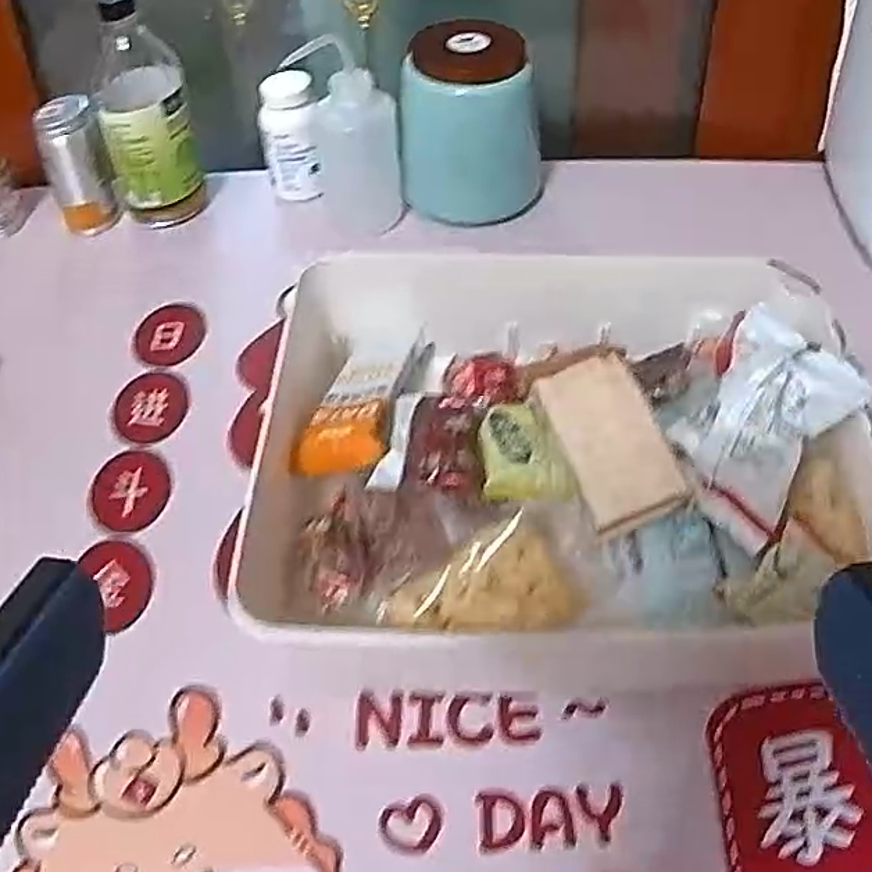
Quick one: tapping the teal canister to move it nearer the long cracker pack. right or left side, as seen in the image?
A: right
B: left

B

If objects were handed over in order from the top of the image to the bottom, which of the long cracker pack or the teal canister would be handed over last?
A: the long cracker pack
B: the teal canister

A

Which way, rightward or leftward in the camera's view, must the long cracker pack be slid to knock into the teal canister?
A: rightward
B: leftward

B

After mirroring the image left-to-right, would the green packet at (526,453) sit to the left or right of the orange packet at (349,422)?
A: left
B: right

A

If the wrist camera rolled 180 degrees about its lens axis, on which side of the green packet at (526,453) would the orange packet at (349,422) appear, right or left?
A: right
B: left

A

